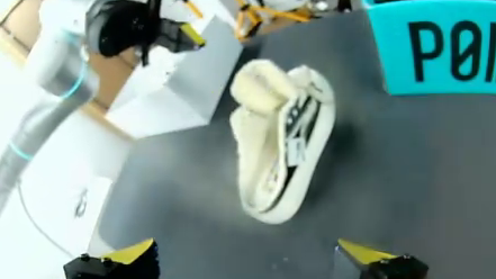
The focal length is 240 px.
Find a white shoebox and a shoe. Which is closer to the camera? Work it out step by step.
White shoebox: at (171, 95), depth: about 47.3 cm
Shoe: at (283, 119), depth: about 27.9 cm
Compare the depths: 27.9 < 47.3
Closer to the camera: shoe
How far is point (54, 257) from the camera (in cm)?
107.3
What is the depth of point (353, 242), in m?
0.25
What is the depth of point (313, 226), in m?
0.29
